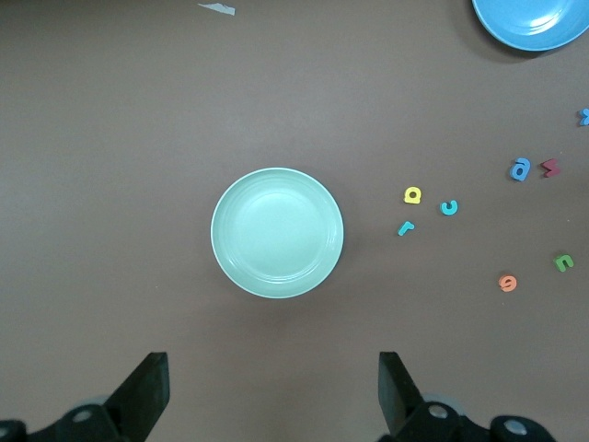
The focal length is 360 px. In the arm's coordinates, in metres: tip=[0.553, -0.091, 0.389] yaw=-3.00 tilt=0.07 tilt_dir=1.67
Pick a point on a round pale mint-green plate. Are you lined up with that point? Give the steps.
Round pale mint-green plate: pixel (277, 226)
Going straight down, the gripper lands at: (291, 225)
Offset right in the image: about -0.021 m
Offset up in the image: about 0.000 m
Image right, in the arm's axes = (cos(yaw), sin(yaw)) = (cos(-3.00), sin(-3.00)) = (-0.990, -0.141)
Image up, in the arm's axes = (-sin(yaw), cos(yaw)) = (0.141, -0.990)
Move = offset right * image right + offset up * image up = -0.021 * (-0.990, -0.141) + 0.000 * (0.141, -0.990) = (0.021, 0.003) m
Goal = tip + move = (0.553, -0.091) + (0.021, 0.003) = (0.574, -0.088) m
Distance to move = sqrt(0.021^2 + 0.003^2) = 0.021 m
Lined up (within 0.02 m)? 0.021 >= 0.02, so no
